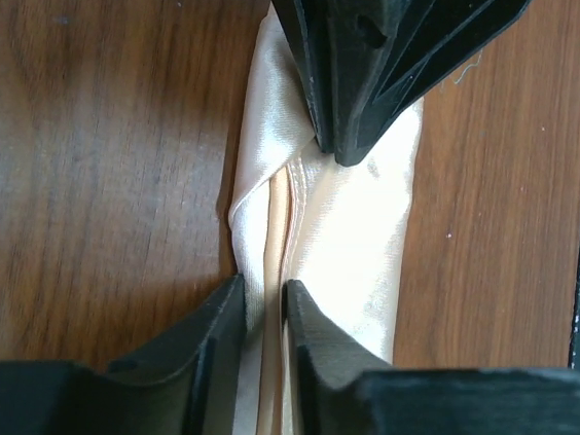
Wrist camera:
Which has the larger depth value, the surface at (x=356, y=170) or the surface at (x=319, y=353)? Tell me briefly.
Farther: the surface at (x=356, y=170)

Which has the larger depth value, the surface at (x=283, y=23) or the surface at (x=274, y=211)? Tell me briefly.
Farther: the surface at (x=274, y=211)

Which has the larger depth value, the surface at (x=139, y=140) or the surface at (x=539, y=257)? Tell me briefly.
Farther: the surface at (x=539, y=257)

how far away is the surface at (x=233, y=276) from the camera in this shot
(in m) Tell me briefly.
That's 0.138 metres.

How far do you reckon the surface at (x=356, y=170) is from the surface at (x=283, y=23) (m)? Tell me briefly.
Close to 0.071 metres.

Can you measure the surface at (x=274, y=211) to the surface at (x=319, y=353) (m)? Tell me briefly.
Roughly 0.076 metres in a straight line.

